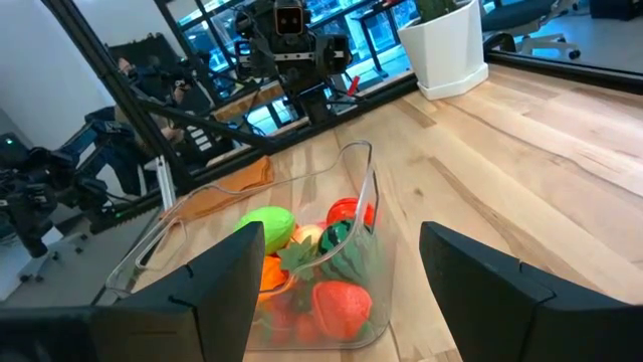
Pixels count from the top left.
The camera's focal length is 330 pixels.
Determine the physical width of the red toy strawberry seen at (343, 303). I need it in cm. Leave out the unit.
4.5

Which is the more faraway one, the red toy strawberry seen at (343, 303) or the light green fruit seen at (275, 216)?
light green fruit

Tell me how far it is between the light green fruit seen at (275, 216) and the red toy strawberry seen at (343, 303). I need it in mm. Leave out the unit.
112

